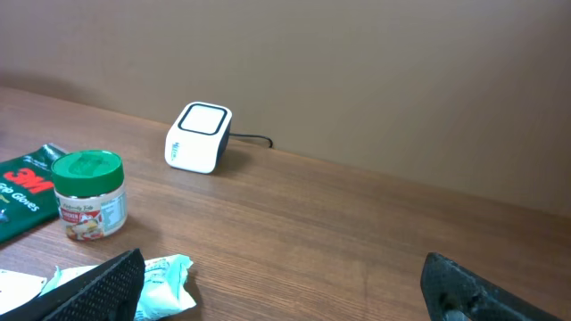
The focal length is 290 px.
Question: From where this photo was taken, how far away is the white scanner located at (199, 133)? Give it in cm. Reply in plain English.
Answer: The white scanner located at (199, 133) appears at a camera distance of 48.8 cm.

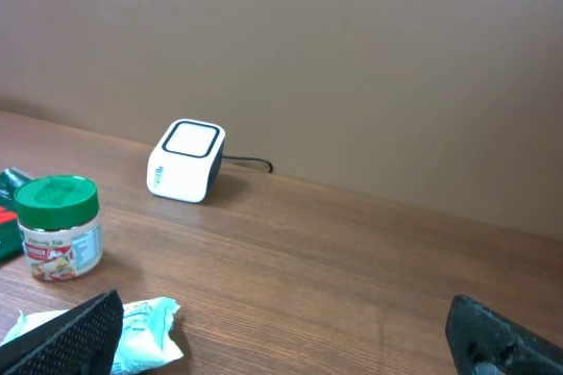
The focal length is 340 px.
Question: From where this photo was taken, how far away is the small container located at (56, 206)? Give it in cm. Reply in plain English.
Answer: The small container located at (56, 206) appears at a camera distance of 29.2 cm.

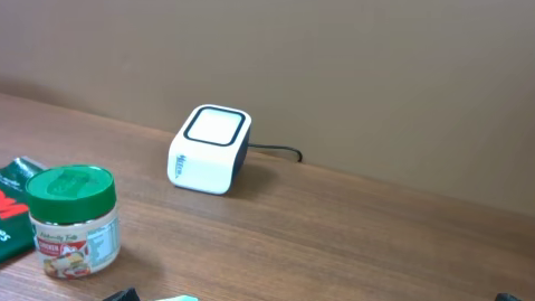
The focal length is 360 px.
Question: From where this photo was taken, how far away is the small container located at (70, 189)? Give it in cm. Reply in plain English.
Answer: The small container located at (70, 189) appears at a camera distance of 30.2 cm.

